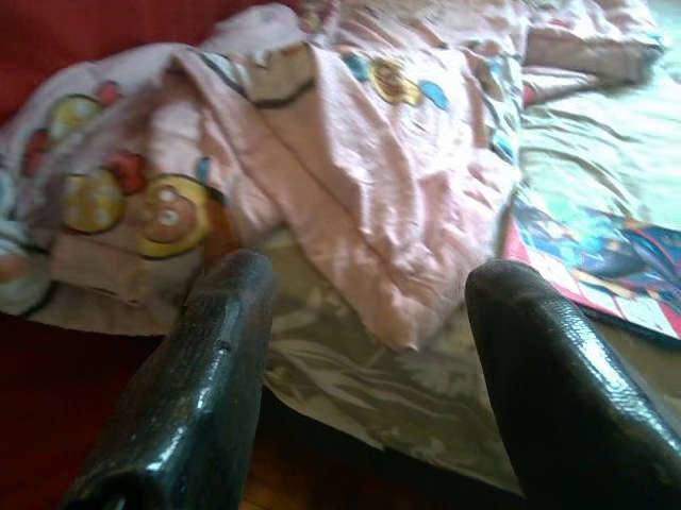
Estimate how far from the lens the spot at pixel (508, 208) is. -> ~47.3 centimetres
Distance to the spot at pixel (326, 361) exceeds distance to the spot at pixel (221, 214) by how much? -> ~7.1 centimetres
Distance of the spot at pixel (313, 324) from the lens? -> ~44.5 centimetres
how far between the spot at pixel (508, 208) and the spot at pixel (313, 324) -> ~24.8 centimetres
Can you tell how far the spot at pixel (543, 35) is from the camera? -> ~71.3 centimetres
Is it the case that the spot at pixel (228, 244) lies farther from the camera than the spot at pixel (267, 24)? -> nope
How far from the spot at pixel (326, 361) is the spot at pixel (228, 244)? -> ~16.7 centimetres
